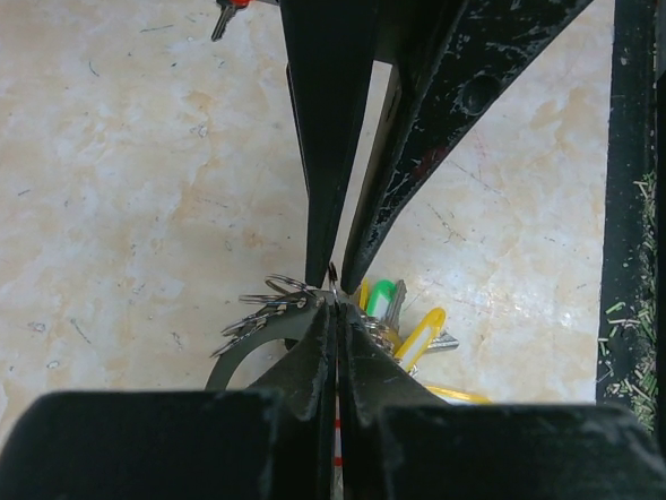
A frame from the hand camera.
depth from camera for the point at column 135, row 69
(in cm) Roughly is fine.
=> 32 cm
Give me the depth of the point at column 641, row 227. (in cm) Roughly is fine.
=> 29 cm
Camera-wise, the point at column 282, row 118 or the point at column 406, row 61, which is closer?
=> the point at column 406, row 61
